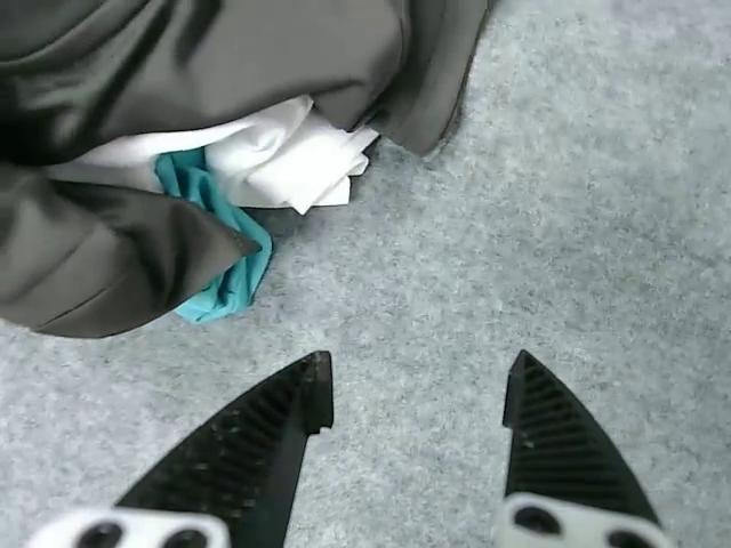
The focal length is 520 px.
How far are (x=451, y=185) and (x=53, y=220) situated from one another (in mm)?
160

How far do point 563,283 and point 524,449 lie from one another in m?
0.161

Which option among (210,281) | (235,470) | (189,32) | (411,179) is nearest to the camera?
(235,470)

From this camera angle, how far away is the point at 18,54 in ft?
0.489

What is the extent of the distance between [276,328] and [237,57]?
0.124m

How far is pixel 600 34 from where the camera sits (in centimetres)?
23.1

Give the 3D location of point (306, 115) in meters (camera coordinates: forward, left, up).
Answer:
(0.215, 0.019, 0.064)

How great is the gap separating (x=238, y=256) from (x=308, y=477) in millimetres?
117

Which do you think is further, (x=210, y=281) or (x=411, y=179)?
(x=411, y=179)

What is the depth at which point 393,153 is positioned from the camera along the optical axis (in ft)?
0.781

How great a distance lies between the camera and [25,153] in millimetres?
166

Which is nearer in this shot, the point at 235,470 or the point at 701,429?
the point at 235,470

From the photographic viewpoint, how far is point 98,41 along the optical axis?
151 mm

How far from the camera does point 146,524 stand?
7.3 cm

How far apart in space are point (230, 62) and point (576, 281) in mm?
174

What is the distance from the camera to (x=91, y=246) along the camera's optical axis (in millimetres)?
154

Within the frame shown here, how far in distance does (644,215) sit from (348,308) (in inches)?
5.52

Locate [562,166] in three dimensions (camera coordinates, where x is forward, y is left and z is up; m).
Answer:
(0.235, -0.094, 0.047)

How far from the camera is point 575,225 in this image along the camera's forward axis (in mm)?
237

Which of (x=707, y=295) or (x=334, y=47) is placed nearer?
(x=334, y=47)

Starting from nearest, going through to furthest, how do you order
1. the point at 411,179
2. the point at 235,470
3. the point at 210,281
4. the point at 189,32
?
the point at 235,470 < the point at 189,32 < the point at 210,281 < the point at 411,179

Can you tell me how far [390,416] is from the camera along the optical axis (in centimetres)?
24.4

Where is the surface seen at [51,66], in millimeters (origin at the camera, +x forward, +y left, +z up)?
(152, 88, 59)
